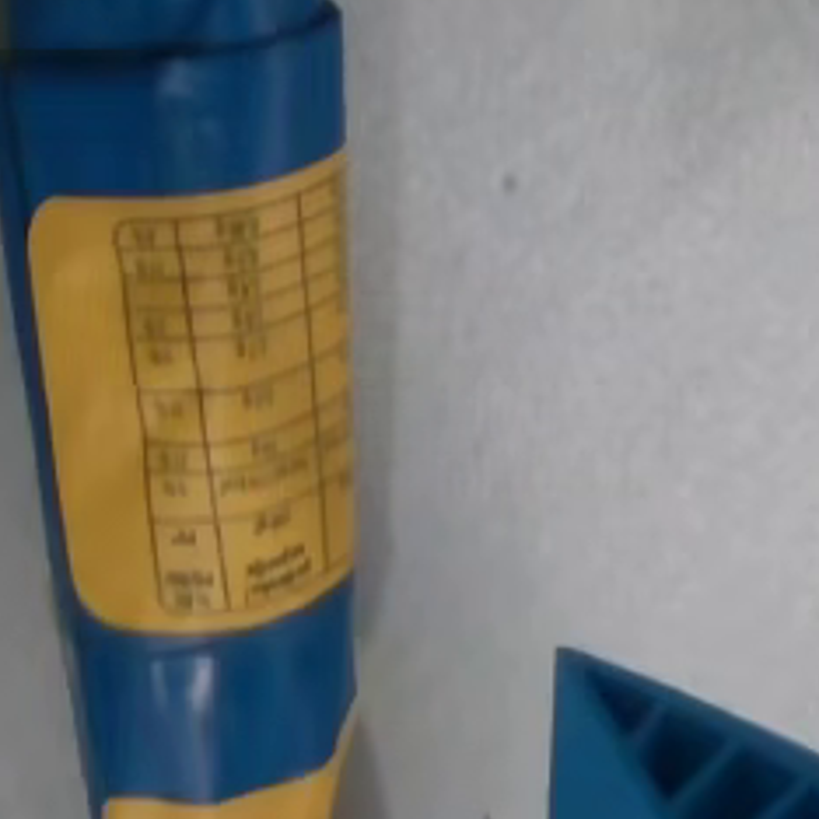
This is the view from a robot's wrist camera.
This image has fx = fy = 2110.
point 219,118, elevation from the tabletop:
3 centimeters
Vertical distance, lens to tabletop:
24 centimeters
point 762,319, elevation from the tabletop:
0 centimeters
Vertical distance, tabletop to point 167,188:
3 centimeters
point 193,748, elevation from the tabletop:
3 centimeters
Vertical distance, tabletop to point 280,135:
3 centimeters
